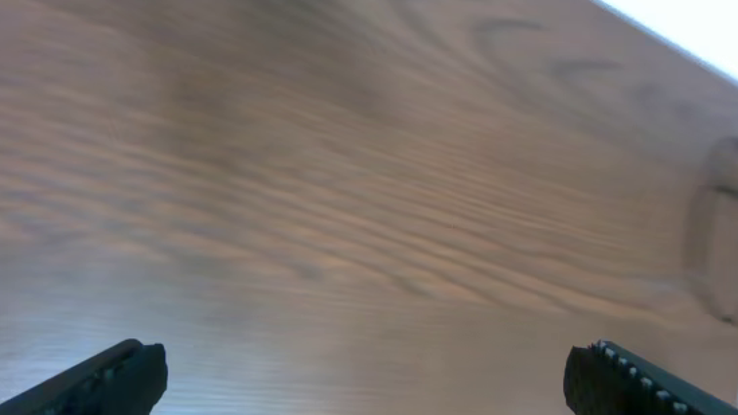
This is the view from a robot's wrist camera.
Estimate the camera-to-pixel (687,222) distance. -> Roughly 21.1 in
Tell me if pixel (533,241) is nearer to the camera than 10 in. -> No
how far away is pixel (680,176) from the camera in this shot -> Roughly 21.1 in
